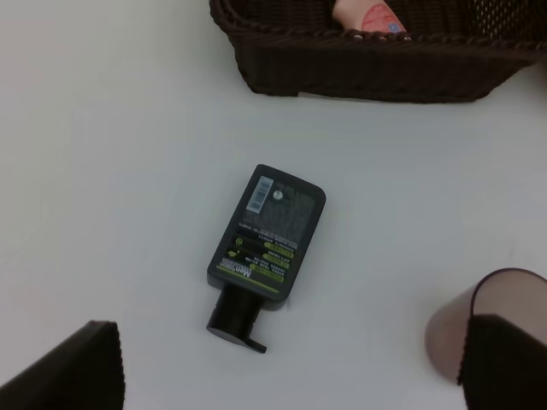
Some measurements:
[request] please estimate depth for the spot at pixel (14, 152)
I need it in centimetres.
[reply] 43.6
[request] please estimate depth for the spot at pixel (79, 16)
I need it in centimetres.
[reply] 49.8
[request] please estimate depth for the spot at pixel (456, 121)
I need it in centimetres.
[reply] 50.4
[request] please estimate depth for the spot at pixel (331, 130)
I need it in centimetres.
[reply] 48.3
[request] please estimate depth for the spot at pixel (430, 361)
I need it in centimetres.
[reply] 40.9
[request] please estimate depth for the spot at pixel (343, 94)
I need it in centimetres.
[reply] 48.7
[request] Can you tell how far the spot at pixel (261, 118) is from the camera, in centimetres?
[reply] 47.9
